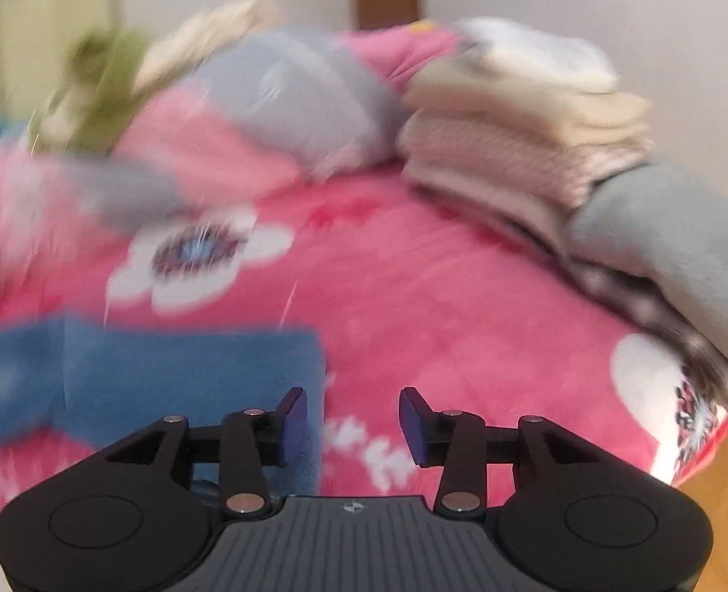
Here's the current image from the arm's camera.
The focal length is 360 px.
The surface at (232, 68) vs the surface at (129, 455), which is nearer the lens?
the surface at (129, 455)

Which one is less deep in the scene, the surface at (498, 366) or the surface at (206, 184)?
the surface at (498, 366)

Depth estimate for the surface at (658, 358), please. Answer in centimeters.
21.4 cm

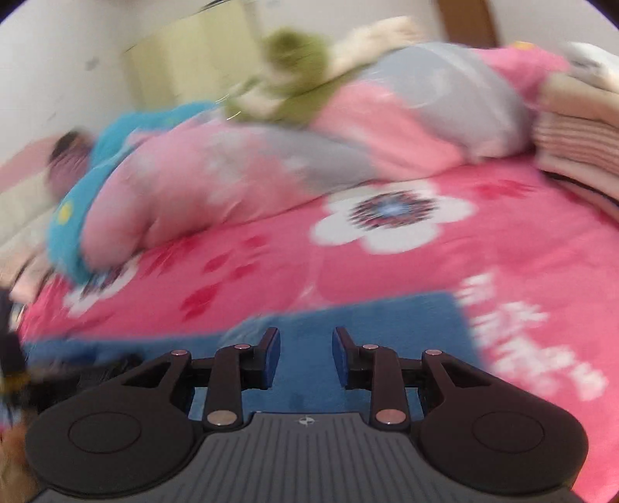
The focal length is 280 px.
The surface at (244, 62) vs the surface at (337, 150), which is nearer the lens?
the surface at (337, 150)

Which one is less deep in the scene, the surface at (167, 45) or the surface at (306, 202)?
the surface at (306, 202)

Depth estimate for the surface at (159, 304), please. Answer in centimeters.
38.5 cm

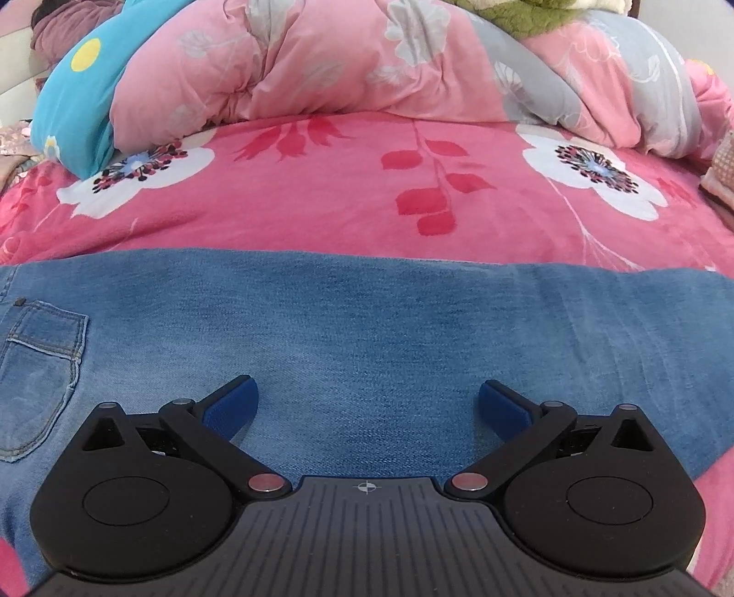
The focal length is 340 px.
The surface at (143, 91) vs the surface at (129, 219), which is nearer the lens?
the surface at (129, 219)

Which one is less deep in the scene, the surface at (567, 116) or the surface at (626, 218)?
the surface at (626, 218)

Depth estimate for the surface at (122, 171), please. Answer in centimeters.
33.2 cm

